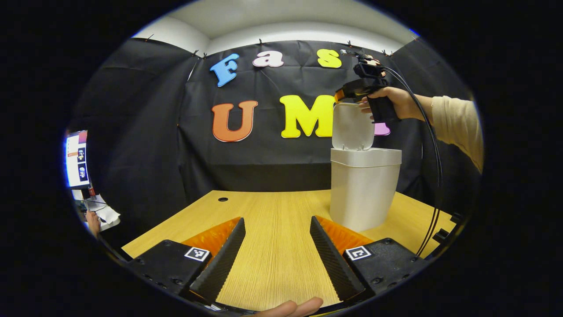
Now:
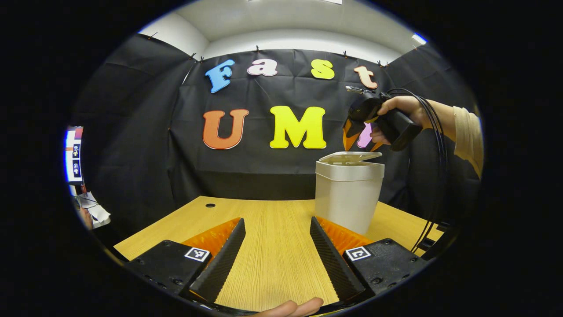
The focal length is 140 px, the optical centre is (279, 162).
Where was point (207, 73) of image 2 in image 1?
[212, 68]
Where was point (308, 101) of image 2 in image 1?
[318, 89]
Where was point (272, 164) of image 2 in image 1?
[284, 154]
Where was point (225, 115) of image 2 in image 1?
[234, 107]
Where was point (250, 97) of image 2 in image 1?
[258, 88]
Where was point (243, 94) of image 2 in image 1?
[250, 86]
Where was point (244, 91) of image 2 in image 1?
[251, 83]
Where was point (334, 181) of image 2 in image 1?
[351, 168]
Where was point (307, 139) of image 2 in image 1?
[319, 128]
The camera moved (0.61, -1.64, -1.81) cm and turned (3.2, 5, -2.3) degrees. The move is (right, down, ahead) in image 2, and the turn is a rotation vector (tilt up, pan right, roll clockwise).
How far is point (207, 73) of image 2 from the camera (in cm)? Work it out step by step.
Match in image 1: (212, 68)
Lens distortion: too large to triangulate
Depth by eye ≈ 75.5 cm
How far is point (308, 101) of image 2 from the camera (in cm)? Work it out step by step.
Match in image 1: (318, 89)
Lens distortion: too large to triangulate
Depth by eye ≈ 82.2 cm
